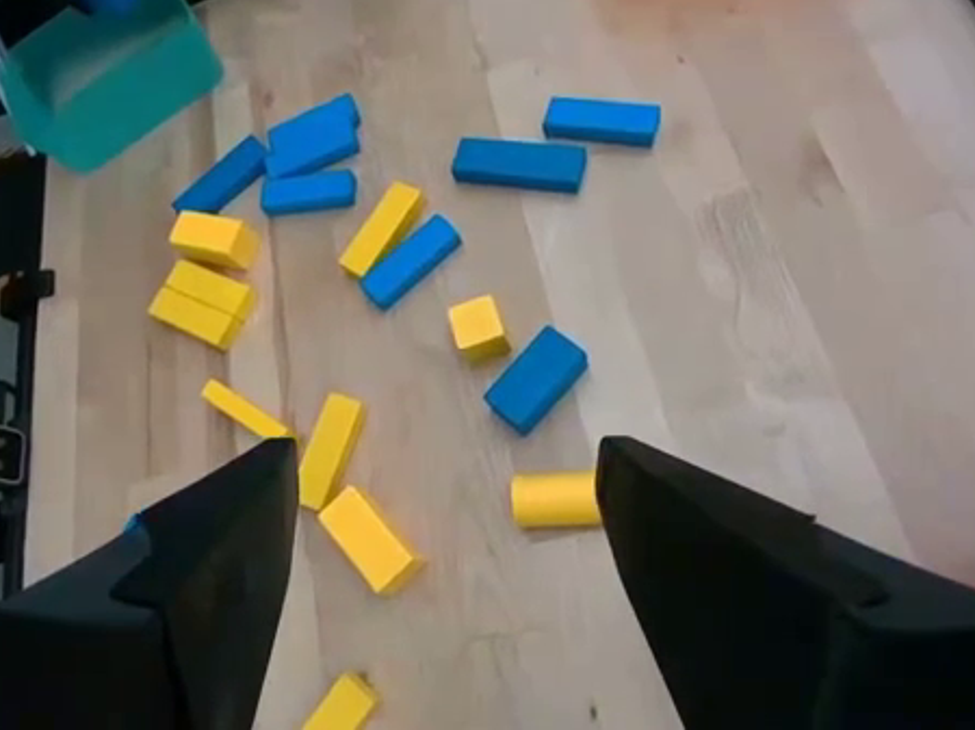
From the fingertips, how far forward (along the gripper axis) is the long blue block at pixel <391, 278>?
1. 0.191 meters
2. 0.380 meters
2
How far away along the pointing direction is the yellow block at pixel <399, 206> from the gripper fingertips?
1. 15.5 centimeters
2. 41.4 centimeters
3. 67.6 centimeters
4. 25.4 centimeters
2
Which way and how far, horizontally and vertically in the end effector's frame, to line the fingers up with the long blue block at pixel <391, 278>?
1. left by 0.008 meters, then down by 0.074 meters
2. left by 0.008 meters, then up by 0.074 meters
1
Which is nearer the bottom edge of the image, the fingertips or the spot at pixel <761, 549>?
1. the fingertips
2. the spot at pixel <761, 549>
2
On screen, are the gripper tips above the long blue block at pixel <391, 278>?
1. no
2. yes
1
